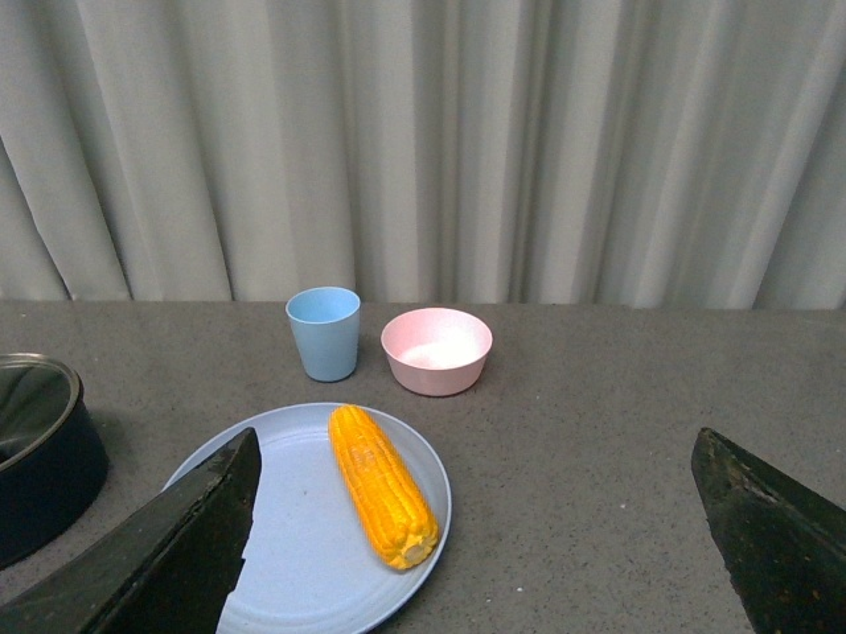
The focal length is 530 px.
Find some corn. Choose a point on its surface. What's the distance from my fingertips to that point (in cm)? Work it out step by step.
Where the fingertips would meet: pixel (464, 441), depth ≈ 10.0 cm
Corn: pixel (381, 482), depth ≈ 38.7 cm
Forward = object depth − fingertip depth = 38.7 − 10.0 = 28.7 cm
Right of the fingertips ≈ -3.9 cm
Down from the fingertips ≈ 9.5 cm
Total distance = √(forward² + right² + down²) = √(28.7² + (-3.9)² + 9.5²) = 30.5 cm
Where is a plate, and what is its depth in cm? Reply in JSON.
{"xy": [298, 527], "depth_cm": 40.8}
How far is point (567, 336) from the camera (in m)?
0.66
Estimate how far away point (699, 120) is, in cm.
60.7
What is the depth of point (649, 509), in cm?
42.6
